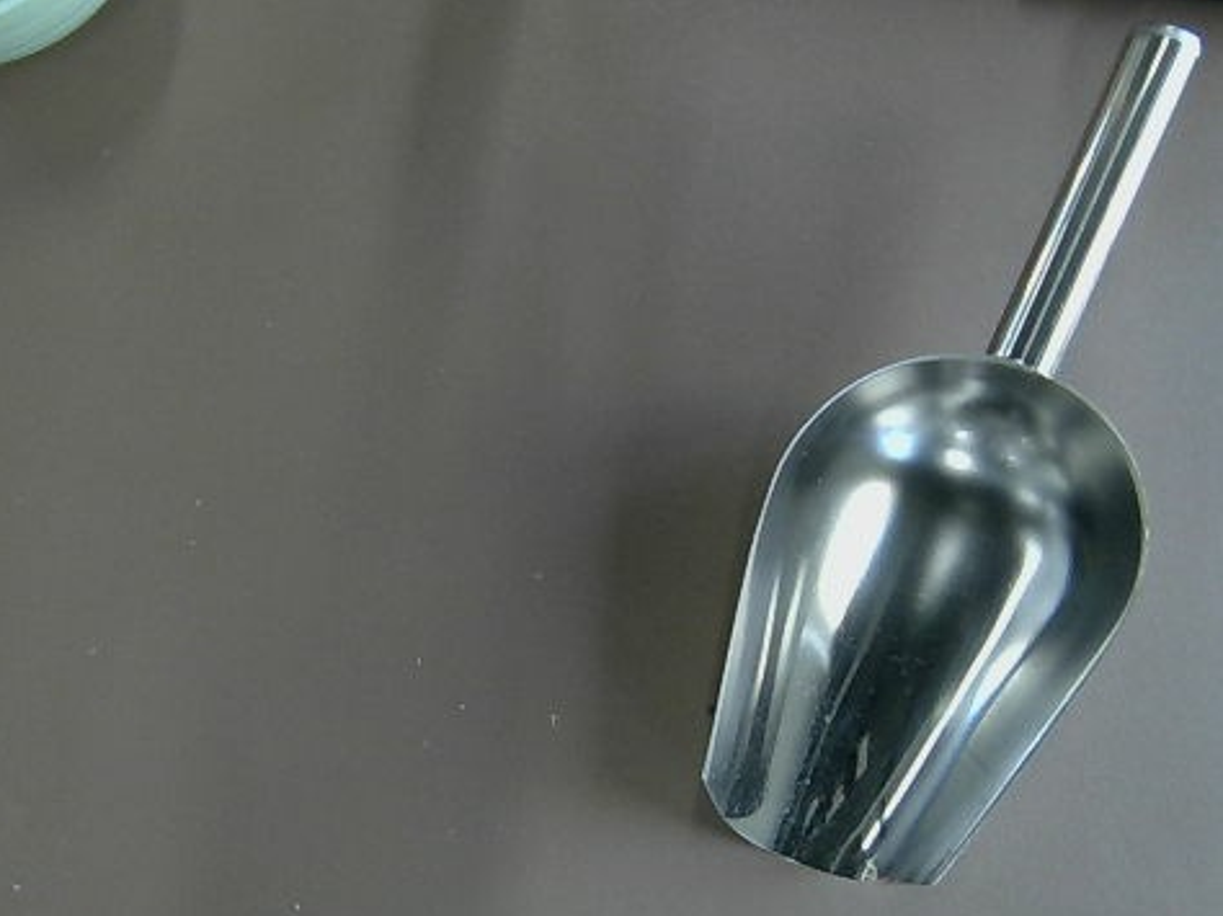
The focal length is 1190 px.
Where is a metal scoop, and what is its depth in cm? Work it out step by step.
Position in the image: (945, 561)
Endpoints: (875, 373), (1141, 551)
Span in pixels = sqrt((1141 - 875)^2 + (551 - 373)^2) = 320 px
Actual span: about 8.1 cm
Distance = focal length * actual span / span in pixels = 1190 * 8.1 / 320 = 30.1 cm
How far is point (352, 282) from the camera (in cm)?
36.3
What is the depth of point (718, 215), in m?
0.36
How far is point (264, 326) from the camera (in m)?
0.36
